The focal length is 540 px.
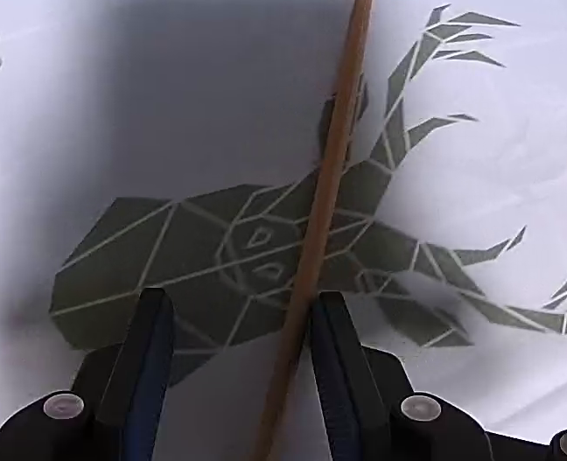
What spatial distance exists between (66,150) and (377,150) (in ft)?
0.281

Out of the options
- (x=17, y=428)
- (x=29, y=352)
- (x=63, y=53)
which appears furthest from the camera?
(x=63, y=53)

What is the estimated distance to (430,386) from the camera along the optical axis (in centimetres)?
13.1

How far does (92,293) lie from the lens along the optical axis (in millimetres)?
129

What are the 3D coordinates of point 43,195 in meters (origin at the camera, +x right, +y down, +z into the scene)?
(-0.064, -0.008, 0.134)

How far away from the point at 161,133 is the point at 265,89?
3.2 cm

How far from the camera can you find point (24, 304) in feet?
0.415

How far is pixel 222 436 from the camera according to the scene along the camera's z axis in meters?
0.124

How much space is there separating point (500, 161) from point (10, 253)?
14.0 cm

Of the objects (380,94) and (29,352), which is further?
(380,94)

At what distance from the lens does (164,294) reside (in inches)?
4.80

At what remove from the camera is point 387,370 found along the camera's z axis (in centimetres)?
9.6

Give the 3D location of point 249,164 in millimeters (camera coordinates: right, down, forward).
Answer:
(-9, -17, 141)

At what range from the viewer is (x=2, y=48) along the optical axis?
143 millimetres

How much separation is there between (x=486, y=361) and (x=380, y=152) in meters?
0.064

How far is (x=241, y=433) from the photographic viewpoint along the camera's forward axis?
0.124m

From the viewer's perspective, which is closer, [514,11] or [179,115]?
[179,115]

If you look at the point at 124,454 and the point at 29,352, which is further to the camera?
the point at 29,352

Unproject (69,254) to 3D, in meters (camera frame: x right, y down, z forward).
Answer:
(-0.055, 0.007, 0.131)

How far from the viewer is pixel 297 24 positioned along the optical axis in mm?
153

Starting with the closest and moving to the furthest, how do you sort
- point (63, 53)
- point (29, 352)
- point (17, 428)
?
point (17, 428), point (29, 352), point (63, 53)
